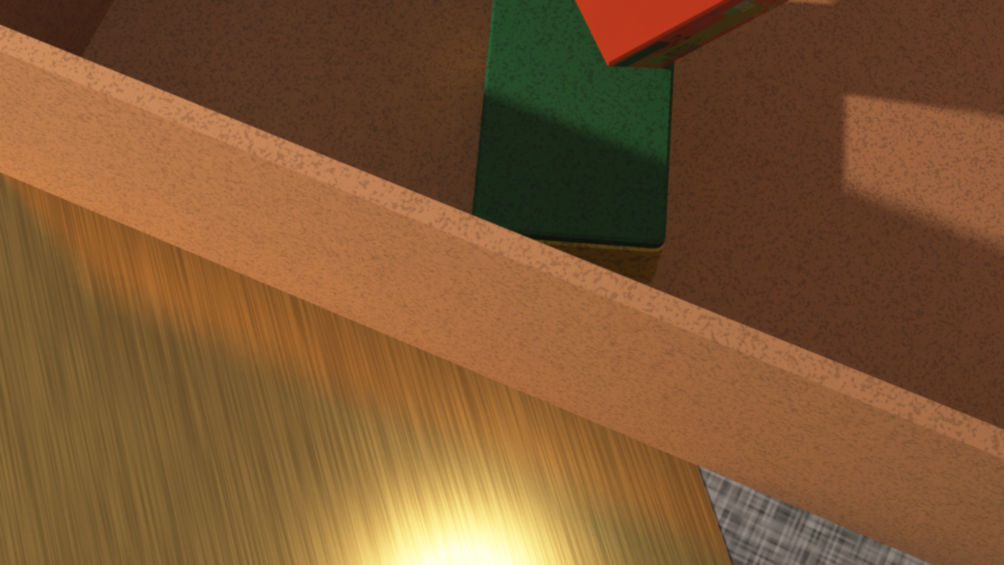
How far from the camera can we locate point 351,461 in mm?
426

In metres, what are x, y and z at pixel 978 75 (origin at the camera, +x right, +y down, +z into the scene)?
(0.159, -0.069, 0.462)

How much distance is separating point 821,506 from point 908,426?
10.2cm

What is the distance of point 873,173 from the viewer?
1.479ft

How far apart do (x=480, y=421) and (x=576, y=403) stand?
3.3 centimetres

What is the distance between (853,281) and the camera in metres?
0.44

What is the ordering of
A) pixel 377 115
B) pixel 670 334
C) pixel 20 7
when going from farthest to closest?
1. pixel 377 115
2. pixel 20 7
3. pixel 670 334

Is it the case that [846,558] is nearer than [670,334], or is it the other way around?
[670,334]

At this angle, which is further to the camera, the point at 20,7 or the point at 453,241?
the point at 20,7

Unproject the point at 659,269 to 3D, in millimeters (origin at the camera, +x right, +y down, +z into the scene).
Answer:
(50, -4, 441)

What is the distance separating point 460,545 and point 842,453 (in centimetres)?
12.5

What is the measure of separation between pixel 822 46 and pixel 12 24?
26.1cm

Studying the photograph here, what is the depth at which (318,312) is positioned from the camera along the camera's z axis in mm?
441

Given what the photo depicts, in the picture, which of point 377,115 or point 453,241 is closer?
point 453,241

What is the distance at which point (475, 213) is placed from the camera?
0.41 meters

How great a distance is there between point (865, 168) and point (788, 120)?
0.097 ft

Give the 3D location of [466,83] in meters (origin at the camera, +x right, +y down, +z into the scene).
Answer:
(-0.012, -0.067, 0.463)

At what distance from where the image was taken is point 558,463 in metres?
0.42

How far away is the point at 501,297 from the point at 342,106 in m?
0.14

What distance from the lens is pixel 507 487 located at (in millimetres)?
422

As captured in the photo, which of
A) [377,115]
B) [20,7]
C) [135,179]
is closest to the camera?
[135,179]

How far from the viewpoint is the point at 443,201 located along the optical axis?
45.0cm

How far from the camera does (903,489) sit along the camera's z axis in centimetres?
35.5
